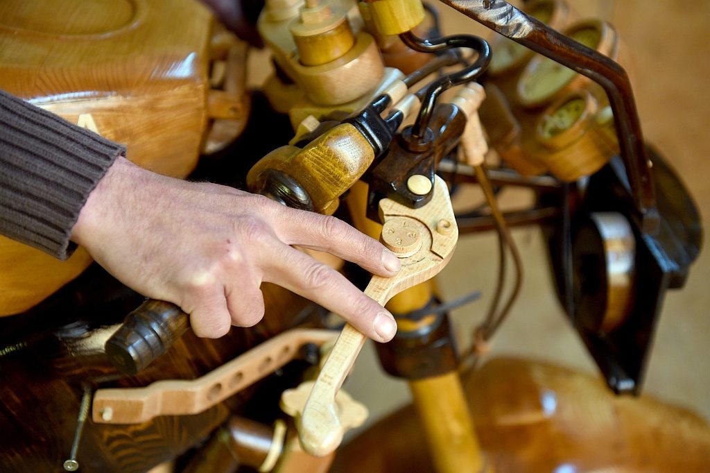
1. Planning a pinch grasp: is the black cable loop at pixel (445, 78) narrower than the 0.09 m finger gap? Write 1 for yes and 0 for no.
1
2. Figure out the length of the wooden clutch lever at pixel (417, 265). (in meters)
0.164
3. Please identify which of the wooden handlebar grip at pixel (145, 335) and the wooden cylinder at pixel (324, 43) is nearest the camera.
wooden handlebar grip
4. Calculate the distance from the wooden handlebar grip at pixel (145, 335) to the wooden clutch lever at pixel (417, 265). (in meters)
0.151
